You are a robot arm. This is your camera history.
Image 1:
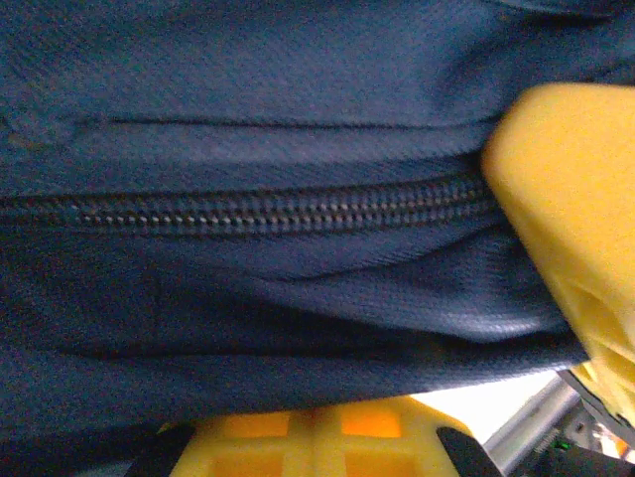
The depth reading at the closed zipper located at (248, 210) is 5.9 cm.
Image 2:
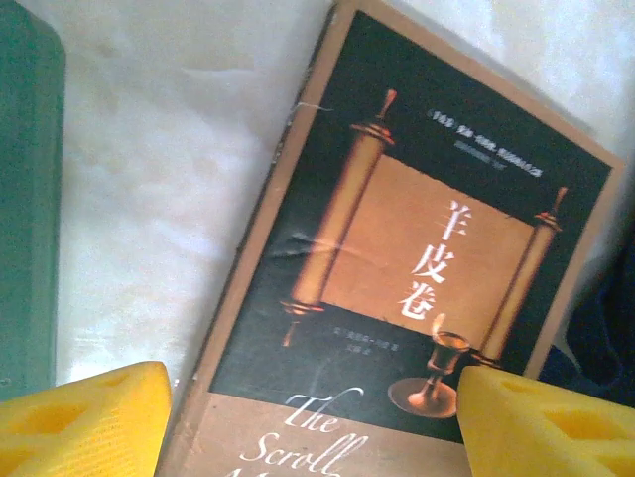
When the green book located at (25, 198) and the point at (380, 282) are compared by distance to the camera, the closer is the green book located at (25, 198).
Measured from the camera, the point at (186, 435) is 14.0 cm away.
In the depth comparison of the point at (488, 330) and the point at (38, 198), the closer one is the point at (38, 198).
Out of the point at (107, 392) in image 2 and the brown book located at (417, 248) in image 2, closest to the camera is the point at (107, 392) in image 2.
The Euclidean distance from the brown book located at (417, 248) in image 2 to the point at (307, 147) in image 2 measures 5.9 cm.
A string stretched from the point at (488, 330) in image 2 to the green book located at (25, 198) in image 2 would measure 17.9 cm.
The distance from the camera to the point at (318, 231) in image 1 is 6.0 cm.
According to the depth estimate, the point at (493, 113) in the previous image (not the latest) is 5.9 cm from the camera.
